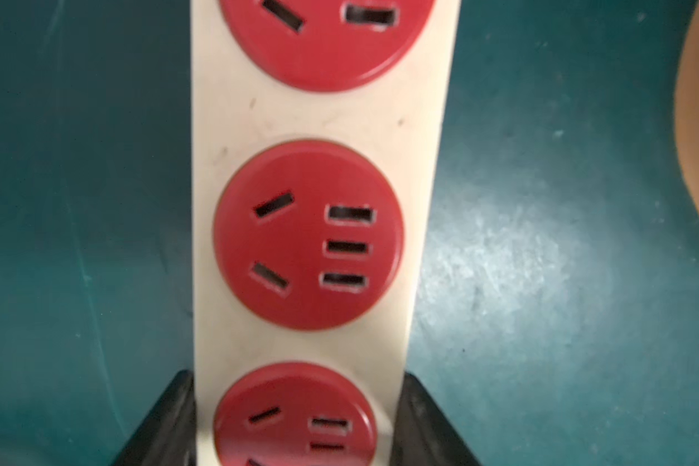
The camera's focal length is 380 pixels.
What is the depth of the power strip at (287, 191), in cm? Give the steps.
Actual size ≈ 4.5 cm
Edge pixels: (193, 191), (430, 191)
Size in pixels = 430 − 193 = 237 px
Depth = focal length × actual size / size in pixels = 380 × 4.5 / 237 = 7.2 cm
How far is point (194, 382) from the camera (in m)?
0.090
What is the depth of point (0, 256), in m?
0.116
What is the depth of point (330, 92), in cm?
6.5
